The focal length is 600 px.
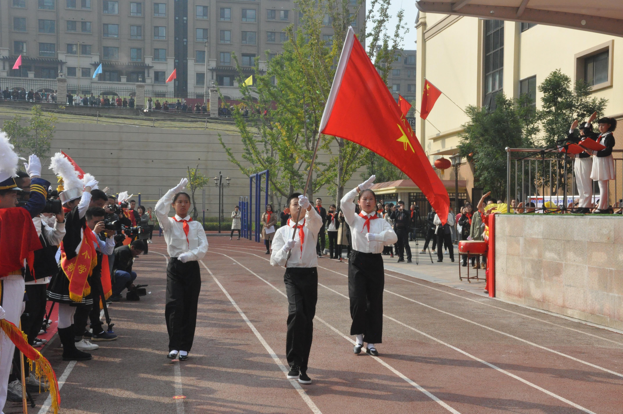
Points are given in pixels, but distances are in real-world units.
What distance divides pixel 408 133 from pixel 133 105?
49.7 metres

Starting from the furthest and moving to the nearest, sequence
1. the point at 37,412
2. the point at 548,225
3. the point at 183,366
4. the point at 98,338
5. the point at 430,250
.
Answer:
the point at 430,250 > the point at 548,225 > the point at 98,338 > the point at 183,366 > the point at 37,412

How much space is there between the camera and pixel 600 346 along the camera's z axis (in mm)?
7449

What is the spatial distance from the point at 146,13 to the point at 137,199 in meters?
36.1

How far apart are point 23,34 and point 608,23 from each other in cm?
6910

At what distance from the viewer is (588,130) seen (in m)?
10.6

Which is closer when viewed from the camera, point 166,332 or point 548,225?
point 166,332

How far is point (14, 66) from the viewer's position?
52.9m

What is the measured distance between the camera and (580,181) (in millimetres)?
10688

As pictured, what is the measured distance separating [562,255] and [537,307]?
3.70 feet

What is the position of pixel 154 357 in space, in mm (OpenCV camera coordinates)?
(-1761, 1691, 6730)

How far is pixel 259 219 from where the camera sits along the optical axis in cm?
2953

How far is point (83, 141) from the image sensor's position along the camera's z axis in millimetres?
43625

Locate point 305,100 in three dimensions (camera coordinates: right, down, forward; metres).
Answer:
(-0.25, -4.47, 25.14)

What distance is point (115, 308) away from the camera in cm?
988

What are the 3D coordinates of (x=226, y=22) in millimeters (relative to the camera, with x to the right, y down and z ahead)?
(-10280, -22252, 72188)

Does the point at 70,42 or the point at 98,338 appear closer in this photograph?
the point at 98,338

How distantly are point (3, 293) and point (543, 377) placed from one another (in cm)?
500

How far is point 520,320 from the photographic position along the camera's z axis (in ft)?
29.9

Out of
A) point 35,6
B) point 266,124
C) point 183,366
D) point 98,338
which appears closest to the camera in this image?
point 183,366

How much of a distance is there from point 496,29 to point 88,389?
2900 centimetres

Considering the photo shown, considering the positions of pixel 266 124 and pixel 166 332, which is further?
pixel 266 124

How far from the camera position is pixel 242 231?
119 ft
